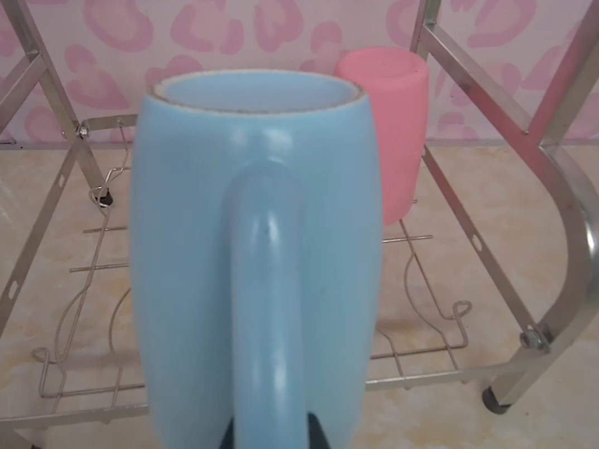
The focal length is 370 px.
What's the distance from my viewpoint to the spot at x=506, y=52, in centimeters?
Around 42.8 cm.
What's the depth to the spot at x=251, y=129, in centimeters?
About 7.4 cm.
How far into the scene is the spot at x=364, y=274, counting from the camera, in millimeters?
97 mm, roughly.
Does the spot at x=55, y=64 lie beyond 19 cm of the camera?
yep
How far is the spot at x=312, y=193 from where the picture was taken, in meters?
About 0.080 m.
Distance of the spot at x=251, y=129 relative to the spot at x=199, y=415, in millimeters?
Estimated: 68 mm.
